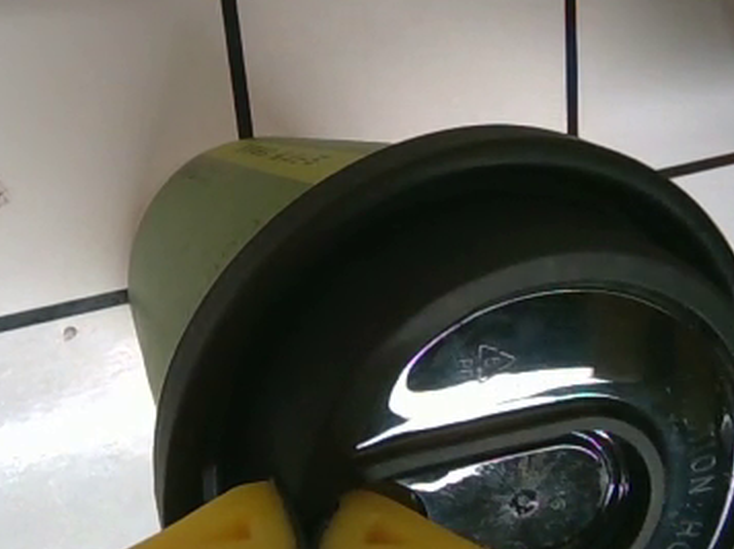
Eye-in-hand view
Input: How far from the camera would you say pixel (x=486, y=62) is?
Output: Roughly 225 mm from the viewpoint.
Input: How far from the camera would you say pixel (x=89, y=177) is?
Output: Roughly 188 mm from the viewpoint.
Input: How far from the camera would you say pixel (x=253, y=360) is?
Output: Roughly 96 mm from the viewpoint.
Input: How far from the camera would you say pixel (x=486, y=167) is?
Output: Roughly 96 mm from the viewpoint.
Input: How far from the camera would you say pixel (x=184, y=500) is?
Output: Roughly 101 mm from the viewpoint.
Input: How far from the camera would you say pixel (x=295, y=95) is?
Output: Roughly 204 mm from the viewpoint.
